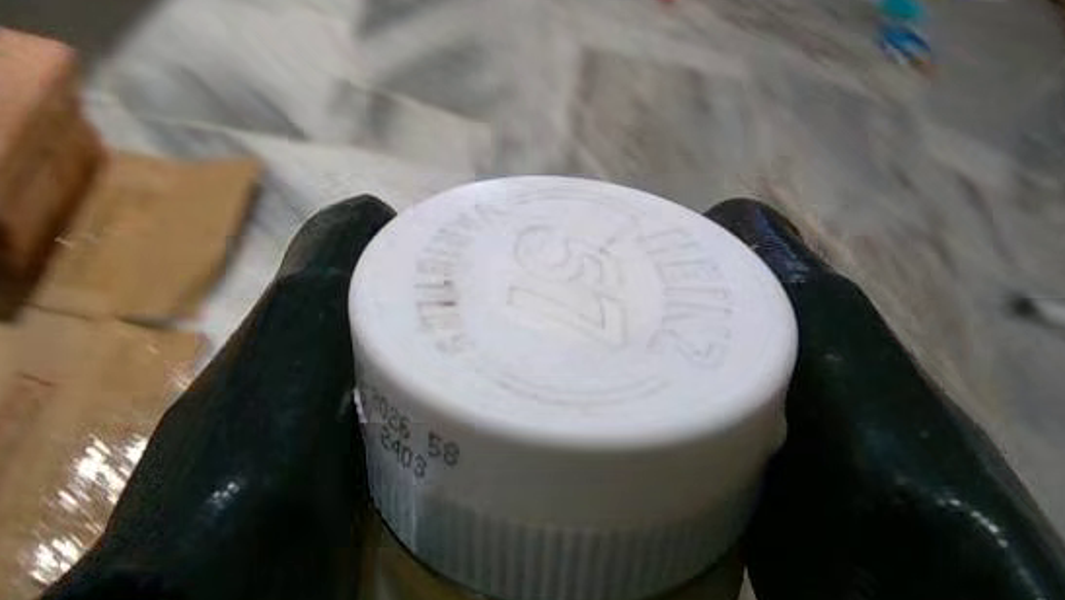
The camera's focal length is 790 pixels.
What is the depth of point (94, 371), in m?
0.823
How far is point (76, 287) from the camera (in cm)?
86.9
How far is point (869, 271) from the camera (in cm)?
110.6
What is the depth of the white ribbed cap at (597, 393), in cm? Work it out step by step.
True size ≈ 3.3 cm
Edge pixels: (357, 393), (785, 393)
Apparent size = 785 - 357 = 428 px
Distance = focal length * true size / apparent size = 790 * 3.3 / 428 = 6.1 cm
